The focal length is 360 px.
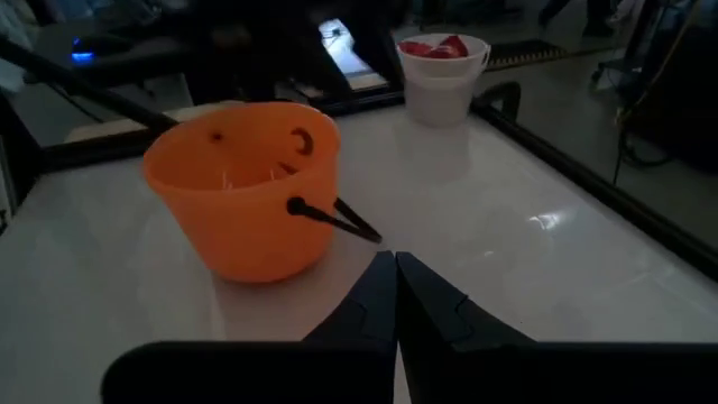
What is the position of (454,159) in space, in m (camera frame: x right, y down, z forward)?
(0.138, -0.066, 0.542)

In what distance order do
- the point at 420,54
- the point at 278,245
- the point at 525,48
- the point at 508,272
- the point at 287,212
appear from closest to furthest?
the point at 287,212, the point at 278,245, the point at 508,272, the point at 420,54, the point at 525,48

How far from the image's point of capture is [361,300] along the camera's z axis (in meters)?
0.07

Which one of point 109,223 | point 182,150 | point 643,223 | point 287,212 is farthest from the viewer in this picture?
point 109,223

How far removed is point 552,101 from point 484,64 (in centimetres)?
246.3

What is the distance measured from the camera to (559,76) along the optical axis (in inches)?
118.90

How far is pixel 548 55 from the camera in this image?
3425 mm

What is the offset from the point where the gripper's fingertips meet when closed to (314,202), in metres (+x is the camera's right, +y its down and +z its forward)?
(-0.050, -0.020, 0.198)

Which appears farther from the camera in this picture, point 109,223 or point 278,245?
point 109,223

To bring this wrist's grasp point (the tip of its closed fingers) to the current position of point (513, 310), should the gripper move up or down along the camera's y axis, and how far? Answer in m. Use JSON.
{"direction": "down", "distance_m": 0.079}

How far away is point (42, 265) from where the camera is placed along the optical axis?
15.98 inches

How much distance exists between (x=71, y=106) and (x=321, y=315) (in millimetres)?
726

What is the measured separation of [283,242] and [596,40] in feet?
14.40

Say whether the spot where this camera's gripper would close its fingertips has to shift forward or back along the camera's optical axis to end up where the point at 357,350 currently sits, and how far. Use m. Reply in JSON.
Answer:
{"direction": "back", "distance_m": 0.075}

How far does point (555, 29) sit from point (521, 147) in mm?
4256

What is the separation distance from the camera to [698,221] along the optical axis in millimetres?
1582

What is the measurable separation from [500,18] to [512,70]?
5.540 ft

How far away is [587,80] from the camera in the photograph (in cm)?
294.8

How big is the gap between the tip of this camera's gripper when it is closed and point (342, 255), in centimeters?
29.6

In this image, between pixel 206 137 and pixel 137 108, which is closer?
pixel 206 137

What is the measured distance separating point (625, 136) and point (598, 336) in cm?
223.9

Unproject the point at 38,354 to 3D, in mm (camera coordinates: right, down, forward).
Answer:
(-287, 133, 321)

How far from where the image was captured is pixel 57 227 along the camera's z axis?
45.7 centimetres

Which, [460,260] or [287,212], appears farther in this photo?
[460,260]

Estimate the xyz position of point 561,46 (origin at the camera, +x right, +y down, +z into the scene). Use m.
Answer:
(1.937, -1.535, 3.518)

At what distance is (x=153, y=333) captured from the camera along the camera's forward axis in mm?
333

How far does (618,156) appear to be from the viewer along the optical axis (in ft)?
6.58
